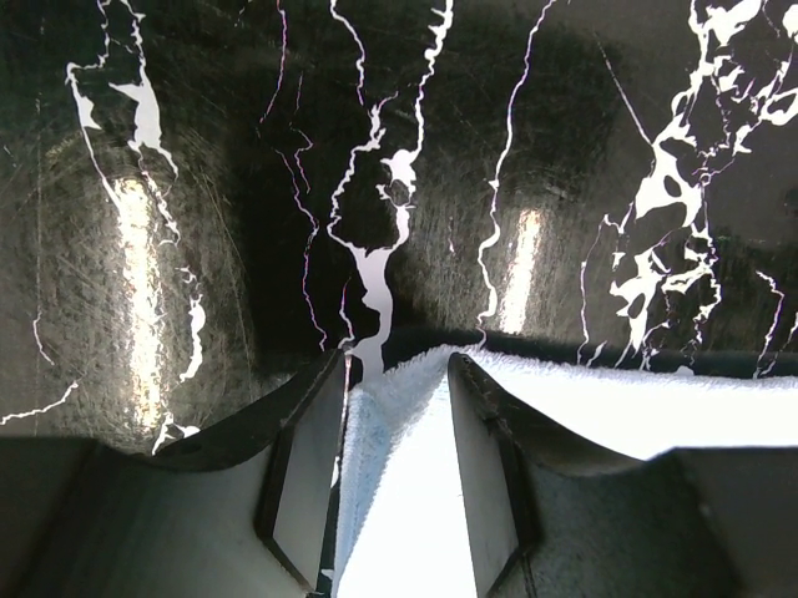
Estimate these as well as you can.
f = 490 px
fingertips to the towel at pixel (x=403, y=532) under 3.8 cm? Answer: nope
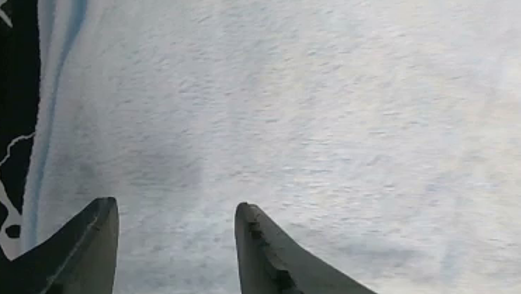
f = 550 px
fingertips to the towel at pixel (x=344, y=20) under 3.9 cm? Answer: nope
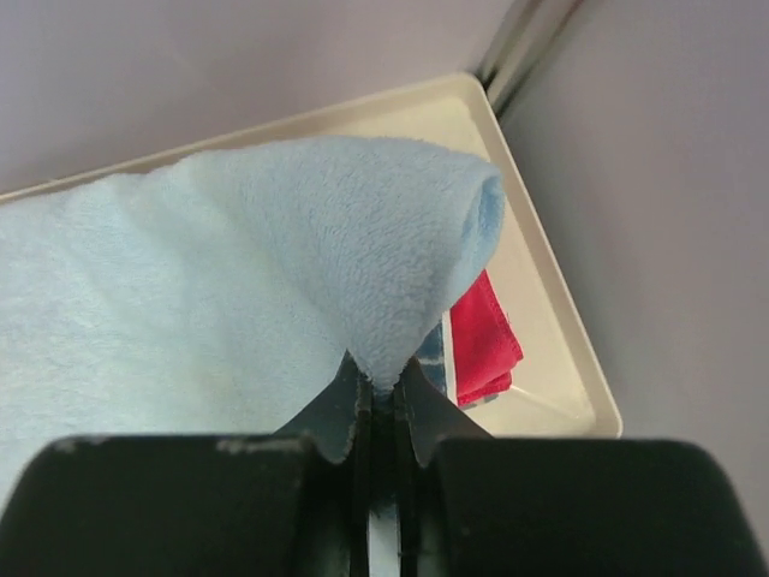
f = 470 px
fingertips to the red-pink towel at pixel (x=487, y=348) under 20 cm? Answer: yep
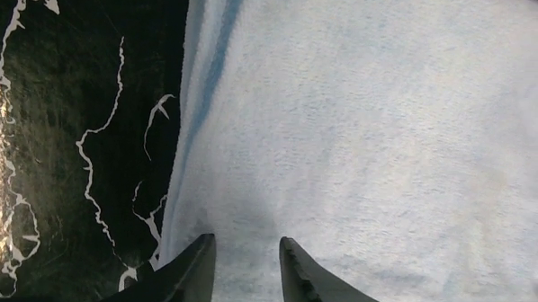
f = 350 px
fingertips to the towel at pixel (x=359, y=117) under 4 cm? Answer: nope
